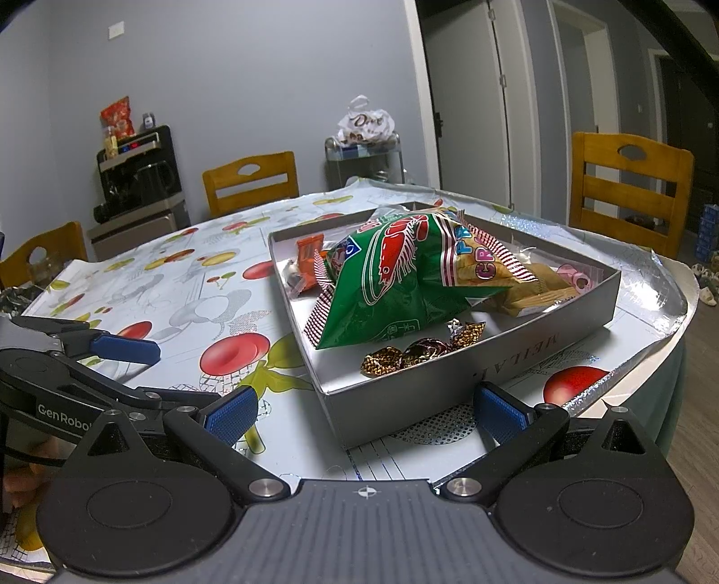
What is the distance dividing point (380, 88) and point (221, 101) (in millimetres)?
815

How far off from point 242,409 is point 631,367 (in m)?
0.20

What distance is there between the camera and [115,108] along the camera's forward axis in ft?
3.49

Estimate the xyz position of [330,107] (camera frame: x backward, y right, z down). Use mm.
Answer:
(-1454, -186, -1004)

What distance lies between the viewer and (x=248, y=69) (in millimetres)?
1241

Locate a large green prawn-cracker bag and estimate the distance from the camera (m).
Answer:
(404, 278), 0.181 m

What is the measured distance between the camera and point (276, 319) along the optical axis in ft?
0.88

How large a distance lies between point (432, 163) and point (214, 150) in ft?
3.88

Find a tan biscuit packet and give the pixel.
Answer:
(534,292)

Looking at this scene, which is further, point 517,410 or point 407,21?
point 407,21

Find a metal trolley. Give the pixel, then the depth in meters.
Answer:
(364, 164), 1.551 meters

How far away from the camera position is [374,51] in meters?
1.39

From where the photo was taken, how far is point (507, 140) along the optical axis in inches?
83.95

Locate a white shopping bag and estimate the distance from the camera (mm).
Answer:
(366,121), 1340 mm

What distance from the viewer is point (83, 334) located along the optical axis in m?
0.17

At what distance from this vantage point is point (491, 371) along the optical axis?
0.485ft

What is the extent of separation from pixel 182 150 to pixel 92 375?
1.61 metres

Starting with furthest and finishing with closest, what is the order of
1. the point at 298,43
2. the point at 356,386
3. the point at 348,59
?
the point at 348,59 → the point at 298,43 → the point at 356,386

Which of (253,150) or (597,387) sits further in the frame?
(253,150)

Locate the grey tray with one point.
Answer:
(450, 395)

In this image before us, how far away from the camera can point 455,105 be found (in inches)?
93.41

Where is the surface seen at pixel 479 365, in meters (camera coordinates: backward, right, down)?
(-0.142, 0.050, 0.026)
